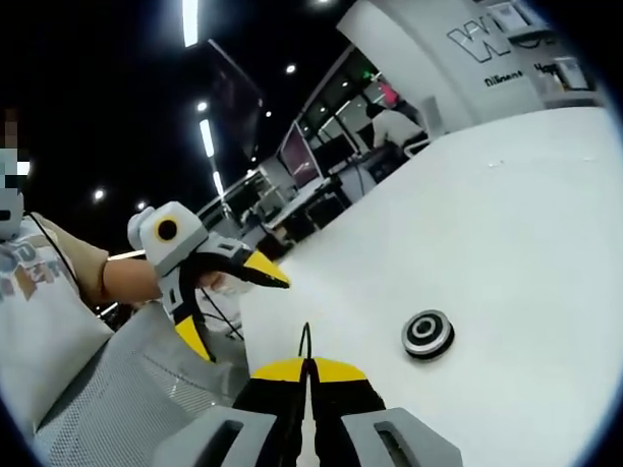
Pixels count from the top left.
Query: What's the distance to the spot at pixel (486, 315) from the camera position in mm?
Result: 124 mm
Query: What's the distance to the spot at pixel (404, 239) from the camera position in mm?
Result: 316 mm
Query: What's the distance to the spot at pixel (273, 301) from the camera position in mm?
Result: 418 mm
